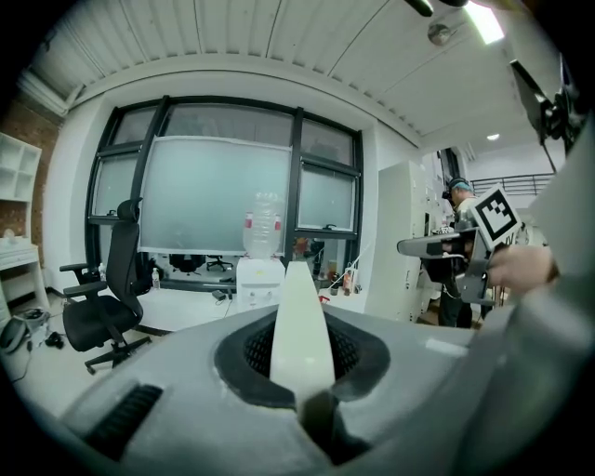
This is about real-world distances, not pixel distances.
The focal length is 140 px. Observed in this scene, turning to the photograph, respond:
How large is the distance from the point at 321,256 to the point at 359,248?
1.724 feet

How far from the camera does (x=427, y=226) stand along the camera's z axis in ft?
3.939

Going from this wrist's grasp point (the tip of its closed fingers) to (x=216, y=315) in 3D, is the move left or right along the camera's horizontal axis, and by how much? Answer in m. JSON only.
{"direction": "left", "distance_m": 0.675}

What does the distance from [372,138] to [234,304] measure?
8.165ft

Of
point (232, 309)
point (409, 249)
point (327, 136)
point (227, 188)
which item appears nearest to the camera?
point (409, 249)

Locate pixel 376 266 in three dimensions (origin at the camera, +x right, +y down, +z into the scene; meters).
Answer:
(0.897, 0.363, 1.471)

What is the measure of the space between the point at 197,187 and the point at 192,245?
59.4cm

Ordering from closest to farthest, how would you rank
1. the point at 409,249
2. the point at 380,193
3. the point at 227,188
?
1. the point at 409,249
2. the point at 227,188
3. the point at 380,193

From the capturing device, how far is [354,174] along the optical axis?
65.82 inches

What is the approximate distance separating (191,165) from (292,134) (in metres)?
1.179

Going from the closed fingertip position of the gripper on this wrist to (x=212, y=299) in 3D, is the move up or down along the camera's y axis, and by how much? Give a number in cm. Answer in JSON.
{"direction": "down", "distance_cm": 56.1}

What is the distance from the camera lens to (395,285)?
3.930ft

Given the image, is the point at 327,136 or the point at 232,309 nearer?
the point at 232,309

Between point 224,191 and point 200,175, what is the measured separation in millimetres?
319

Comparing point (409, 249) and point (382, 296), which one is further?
point (382, 296)

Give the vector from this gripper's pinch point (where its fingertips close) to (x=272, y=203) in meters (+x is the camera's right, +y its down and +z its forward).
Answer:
(-0.163, -0.250, 0.741)

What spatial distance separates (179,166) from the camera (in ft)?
3.659

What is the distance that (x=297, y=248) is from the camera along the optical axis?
1.705 meters

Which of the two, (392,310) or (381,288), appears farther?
(381,288)

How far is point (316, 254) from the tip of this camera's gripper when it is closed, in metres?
1.808

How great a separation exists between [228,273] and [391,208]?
199.1cm

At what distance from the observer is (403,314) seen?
46.31 inches

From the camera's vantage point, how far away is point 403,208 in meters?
1.177

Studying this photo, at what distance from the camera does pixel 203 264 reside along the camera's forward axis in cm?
156.5

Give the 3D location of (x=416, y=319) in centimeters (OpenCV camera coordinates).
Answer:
(150.8, 108.2, 131.4)

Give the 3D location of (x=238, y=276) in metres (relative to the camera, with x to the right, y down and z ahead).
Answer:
(-0.358, 0.252, 0.791)

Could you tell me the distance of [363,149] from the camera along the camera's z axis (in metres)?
1.691
